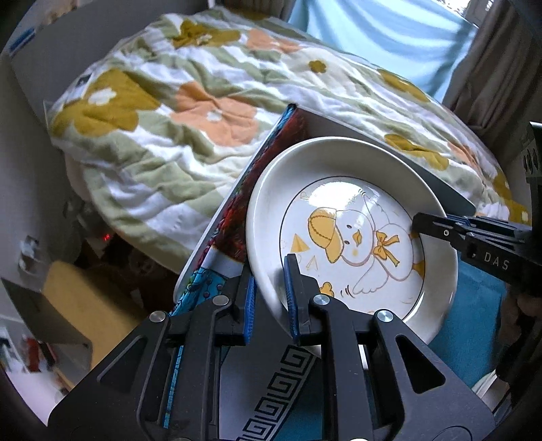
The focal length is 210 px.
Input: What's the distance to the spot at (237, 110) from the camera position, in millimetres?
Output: 511 mm
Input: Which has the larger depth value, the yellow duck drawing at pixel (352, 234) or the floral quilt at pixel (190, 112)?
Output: The floral quilt
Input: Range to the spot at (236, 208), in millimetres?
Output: 139 mm
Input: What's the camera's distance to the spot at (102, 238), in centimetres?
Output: 68.3 cm
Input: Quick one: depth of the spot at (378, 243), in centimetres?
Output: 14.7 cm
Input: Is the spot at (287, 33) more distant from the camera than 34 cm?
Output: Yes
